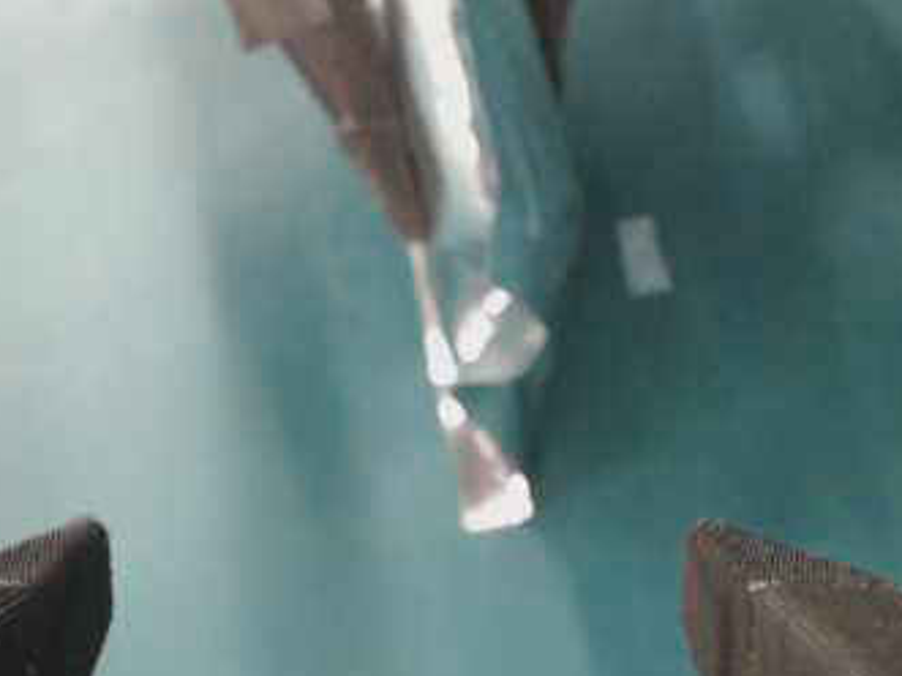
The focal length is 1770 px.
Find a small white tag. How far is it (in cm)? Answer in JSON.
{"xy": [647, 260], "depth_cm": 39.4}
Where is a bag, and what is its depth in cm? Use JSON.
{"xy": [483, 178], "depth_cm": 26.9}
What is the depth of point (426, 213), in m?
0.327
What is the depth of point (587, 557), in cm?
37.3
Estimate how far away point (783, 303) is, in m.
0.389
